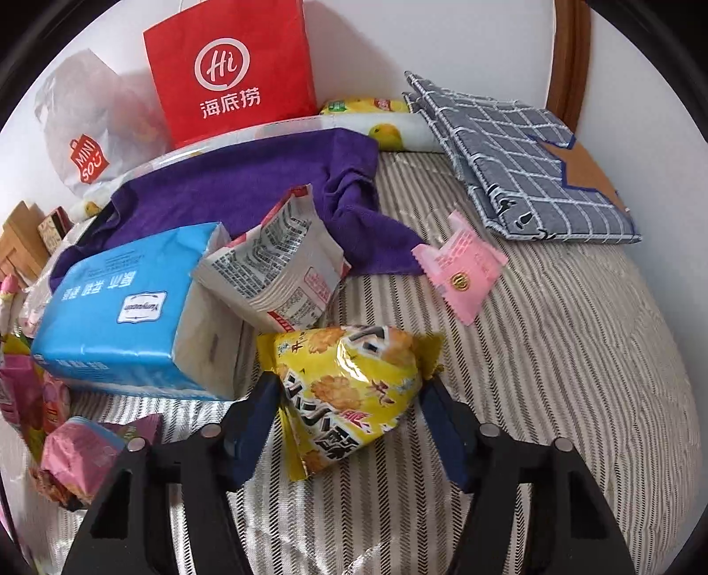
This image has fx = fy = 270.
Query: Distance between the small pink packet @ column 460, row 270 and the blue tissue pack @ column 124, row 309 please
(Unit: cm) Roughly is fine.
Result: 18 centimetres
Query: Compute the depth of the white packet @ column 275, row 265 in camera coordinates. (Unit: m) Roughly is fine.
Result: 0.12 metres
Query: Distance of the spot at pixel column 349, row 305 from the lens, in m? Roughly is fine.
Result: 0.16 metres
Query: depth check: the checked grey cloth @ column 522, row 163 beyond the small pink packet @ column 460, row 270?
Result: Yes
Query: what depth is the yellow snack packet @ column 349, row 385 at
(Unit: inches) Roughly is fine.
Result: 4 inches
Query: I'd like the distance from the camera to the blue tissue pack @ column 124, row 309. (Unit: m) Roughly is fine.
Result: 0.09 metres
